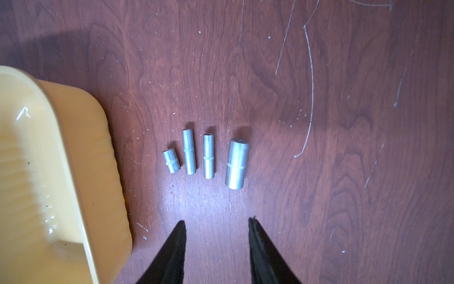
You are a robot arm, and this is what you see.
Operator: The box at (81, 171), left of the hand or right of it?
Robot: Left.
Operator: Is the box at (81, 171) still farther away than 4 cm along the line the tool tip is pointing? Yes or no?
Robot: Yes.
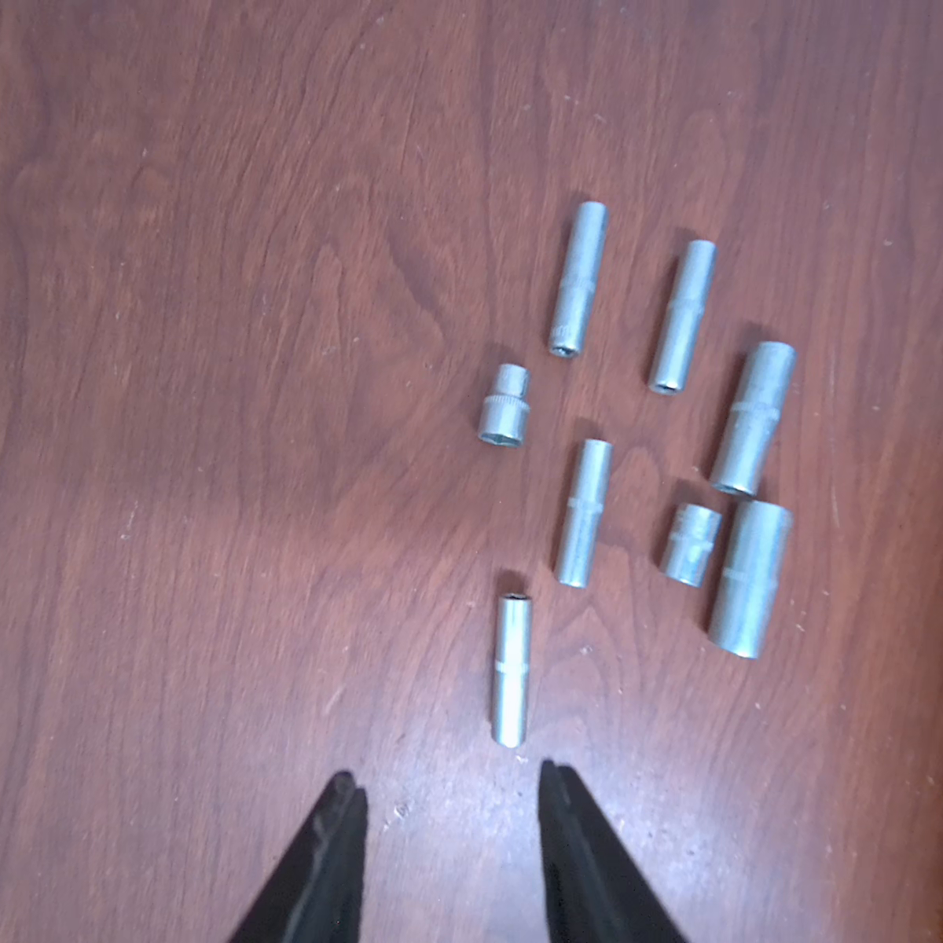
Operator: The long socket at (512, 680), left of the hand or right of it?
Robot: Right.
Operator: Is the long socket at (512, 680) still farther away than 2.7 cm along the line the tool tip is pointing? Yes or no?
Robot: Yes.
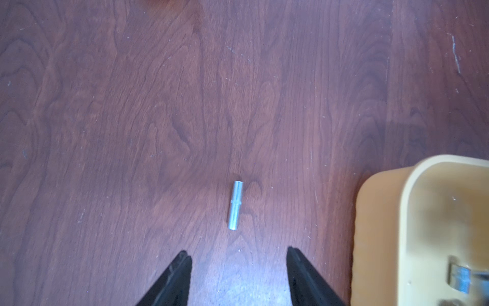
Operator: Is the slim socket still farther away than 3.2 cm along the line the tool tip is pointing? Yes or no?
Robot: Yes.
